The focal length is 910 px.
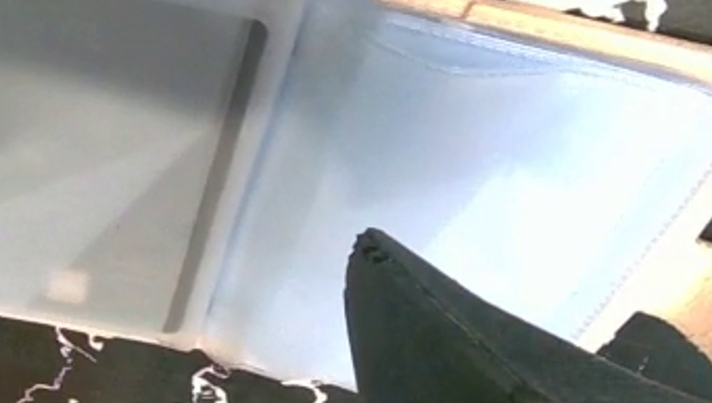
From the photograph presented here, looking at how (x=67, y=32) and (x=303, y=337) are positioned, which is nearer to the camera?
(x=67, y=32)

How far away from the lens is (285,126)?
0.162m

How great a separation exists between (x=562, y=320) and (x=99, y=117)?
0.103 m

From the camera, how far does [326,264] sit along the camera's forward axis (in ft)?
0.611

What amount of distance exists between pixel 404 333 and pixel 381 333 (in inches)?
0.47

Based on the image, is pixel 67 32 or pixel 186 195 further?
pixel 186 195

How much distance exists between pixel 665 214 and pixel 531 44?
0.046 metres

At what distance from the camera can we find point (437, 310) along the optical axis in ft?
0.366

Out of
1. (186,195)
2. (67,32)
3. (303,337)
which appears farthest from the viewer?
(303,337)

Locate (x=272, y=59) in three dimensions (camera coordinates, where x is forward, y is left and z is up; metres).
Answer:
(0.153, 0.014, 0.024)

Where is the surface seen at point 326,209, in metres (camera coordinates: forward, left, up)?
(0.176, 0.006, -0.001)

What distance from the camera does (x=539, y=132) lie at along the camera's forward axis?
165 millimetres

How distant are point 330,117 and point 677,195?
63 mm

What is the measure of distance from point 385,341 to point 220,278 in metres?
0.067

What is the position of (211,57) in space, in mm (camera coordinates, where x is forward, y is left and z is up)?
(152, 25, 24)

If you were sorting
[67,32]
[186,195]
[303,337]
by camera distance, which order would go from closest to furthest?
[67,32], [186,195], [303,337]

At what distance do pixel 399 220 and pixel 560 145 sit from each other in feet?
0.106

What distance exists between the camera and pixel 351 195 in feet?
0.570

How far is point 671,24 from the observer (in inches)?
6.21

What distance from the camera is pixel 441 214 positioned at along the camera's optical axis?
178mm

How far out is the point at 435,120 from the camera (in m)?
0.163

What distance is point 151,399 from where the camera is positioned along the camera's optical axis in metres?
0.232

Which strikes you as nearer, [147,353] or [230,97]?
[230,97]
